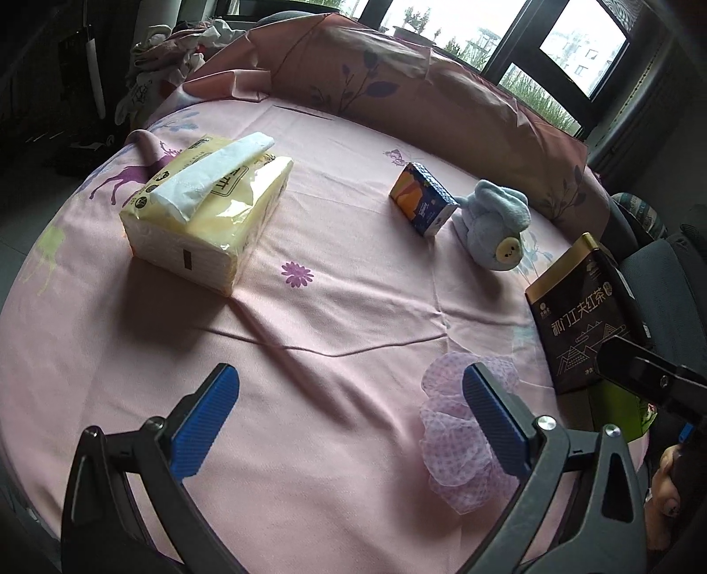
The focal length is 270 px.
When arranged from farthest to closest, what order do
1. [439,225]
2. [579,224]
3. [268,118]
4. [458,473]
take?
[579,224]
[268,118]
[439,225]
[458,473]

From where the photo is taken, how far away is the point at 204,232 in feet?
0.437

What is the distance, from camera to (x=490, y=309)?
26.3cm

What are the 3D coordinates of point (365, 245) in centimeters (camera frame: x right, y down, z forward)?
(1.1, -4.1, 25.0)

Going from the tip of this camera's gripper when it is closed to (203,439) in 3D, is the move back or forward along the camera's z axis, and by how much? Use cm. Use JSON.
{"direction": "back", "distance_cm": 5.8}

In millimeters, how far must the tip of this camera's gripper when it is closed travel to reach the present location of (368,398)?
51

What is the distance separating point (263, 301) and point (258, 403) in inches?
2.78

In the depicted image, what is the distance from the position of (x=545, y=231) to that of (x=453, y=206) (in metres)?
0.387

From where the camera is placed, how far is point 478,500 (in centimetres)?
11.9

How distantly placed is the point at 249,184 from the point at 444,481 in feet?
0.740

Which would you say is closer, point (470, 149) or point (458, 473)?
point (458, 473)

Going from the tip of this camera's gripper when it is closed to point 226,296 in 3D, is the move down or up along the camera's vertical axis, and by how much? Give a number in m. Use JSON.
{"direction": "up", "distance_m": 0.030}

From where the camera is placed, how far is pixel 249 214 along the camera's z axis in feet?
0.514

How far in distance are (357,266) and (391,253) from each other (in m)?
0.043

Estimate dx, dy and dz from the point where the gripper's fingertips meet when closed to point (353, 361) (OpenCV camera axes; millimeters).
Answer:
(0, 14, 50)

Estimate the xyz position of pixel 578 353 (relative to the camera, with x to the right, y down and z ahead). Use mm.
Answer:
(240, 69, 210)

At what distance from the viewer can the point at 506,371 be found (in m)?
0.167

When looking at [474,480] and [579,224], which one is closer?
[474,480]

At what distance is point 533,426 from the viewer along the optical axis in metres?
0.064

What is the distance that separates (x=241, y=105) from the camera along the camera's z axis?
0.330m

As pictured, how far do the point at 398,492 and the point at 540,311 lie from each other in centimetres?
26.7

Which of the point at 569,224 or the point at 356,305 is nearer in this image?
the point at 356,305

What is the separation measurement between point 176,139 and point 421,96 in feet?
1.451

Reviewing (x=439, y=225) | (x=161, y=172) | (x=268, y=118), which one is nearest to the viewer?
(x=161, y=172)

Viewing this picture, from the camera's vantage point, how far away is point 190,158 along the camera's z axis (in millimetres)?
154

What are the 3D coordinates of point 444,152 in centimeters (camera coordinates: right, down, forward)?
(18.7, -28.1, 48.7)

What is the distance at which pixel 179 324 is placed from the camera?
0.147 meters
